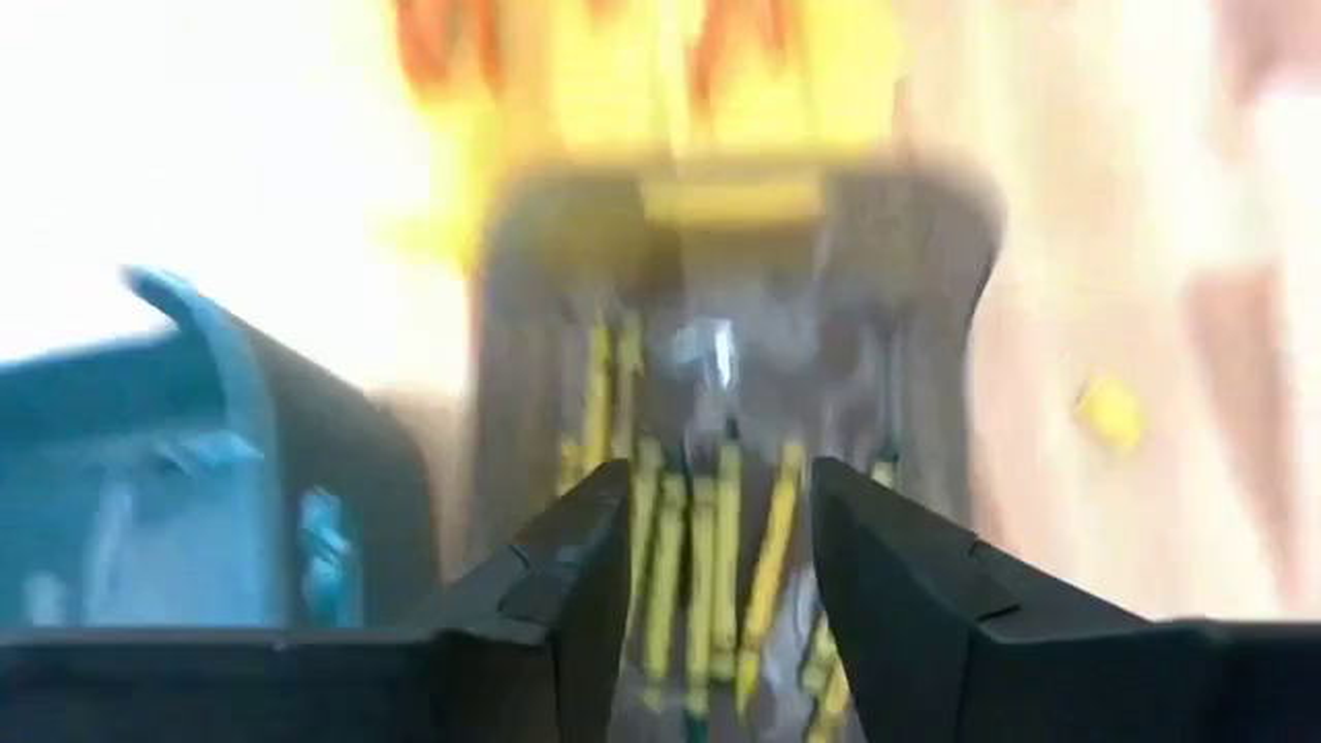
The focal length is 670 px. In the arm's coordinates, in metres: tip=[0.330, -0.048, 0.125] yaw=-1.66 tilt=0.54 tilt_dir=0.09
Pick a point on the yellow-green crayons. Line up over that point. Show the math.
Yellow-green crayons: at (768, 568)
Spot straight below the gripper: (736, 498)
Offset right in the image ≈ 0.010 m
Offset up in the image ≈ -0.025 m
Image right, in the arm's axes = (cos(yaw), sin(yaw)) = (cos(-1.66), sin(-1.66)) = (-0.089, -0.996)
Image up, in the arm's axes = (-sin(yaw), cos(yaw)) = (0.996, -0.089)
Move = offset right × image right + offset up × image up = 0.010 × (-0.089, -0.996) + (-0.025) × (0.996, -0.089) = (-0.026, -0.008) m
Goal = tip + move = (0.330, -0.048) + (-0.026, -0.008) = (0.304, -0.056) m
Length of the move = √((-0.026)² + (-0.008)²) = 0.027 m
Lined up before the move (within 0.02 m)? 0.027 ≥ 0.02, so no
